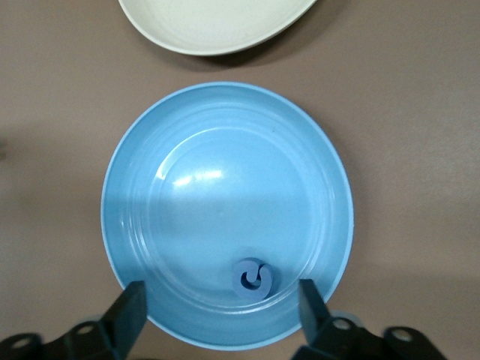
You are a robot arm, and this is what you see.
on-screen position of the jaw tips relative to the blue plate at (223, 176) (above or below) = below
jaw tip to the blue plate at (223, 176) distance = 10.4 cm
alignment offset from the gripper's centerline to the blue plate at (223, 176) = left: 0.3 cm and up: 5.4 cm
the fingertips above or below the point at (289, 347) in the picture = above
